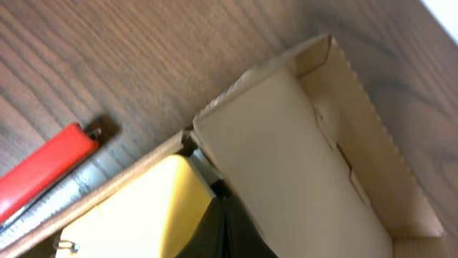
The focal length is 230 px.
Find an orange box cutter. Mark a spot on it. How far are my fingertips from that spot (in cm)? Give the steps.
Where the fingertips would meet: pixel (226, 213), depth ≈ 9.5 cm
Orange box cutter: pixel (40, 170), depth ≈ 14.4 cm
Ahead = object depth - fingertip depth = 14.4 - 9.5 = 4.9 cm
Right of the fingertips ≈ -11.7 cm
Down from the fingertips ≈ -0.8 cm
Total distance = √(ahead² + right² + down²) = √(4.9² + (-11.7)² + (-0.8)²) = 12.7 cm
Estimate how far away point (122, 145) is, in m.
0.18
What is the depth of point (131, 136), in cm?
18.6
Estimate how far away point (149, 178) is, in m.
0.09
